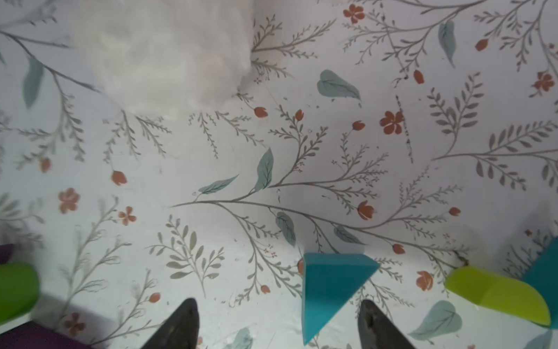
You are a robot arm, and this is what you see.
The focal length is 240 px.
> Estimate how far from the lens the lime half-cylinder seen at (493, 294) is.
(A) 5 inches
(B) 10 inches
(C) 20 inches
A
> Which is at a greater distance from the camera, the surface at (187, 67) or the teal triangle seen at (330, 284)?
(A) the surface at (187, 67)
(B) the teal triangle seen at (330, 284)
B
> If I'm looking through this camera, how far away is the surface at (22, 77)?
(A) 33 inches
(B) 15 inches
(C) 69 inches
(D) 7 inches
D
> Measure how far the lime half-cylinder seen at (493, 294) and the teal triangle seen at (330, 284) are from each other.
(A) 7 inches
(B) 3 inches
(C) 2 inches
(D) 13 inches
B
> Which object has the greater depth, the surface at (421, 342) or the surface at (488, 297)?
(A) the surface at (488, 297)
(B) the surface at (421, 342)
B
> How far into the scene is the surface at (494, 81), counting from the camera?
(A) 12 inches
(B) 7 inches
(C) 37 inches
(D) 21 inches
B
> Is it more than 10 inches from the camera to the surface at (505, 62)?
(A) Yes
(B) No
B
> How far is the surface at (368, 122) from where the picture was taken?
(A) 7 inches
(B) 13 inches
A
